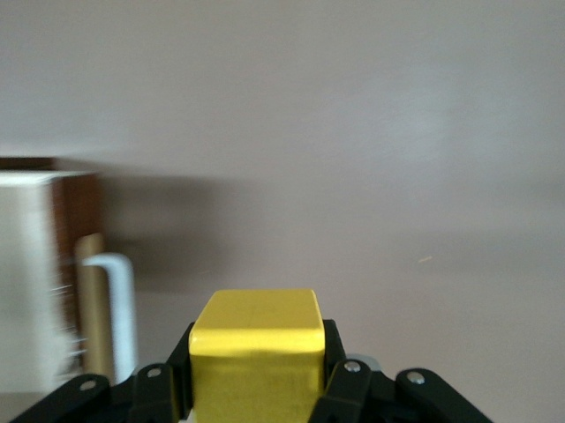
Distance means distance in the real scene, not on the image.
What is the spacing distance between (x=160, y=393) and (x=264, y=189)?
0.371 metres

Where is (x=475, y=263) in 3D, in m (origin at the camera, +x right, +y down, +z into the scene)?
(0.269, 0.071, 0.479)

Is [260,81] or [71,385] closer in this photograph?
[71,385]

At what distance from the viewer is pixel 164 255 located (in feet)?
1.570

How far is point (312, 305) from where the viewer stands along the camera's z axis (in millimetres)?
152

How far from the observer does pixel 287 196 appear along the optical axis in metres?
0.464

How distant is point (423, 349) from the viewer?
0.503 m

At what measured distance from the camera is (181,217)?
46.9cm

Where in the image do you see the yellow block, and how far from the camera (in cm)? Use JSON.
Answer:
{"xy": [257, 353], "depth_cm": 12.7}

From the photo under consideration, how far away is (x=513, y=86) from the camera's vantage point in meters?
0.437

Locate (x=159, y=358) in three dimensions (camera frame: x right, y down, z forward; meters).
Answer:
(-0.187, 0.217, 0.506)

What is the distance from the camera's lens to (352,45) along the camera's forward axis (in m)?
0.429

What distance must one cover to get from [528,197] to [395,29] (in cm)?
28.8

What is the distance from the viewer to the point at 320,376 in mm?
128

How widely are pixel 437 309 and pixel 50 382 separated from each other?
556mm

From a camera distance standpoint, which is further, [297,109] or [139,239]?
[139,239]

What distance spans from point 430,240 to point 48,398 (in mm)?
463

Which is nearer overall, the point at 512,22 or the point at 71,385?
the point at 71,385
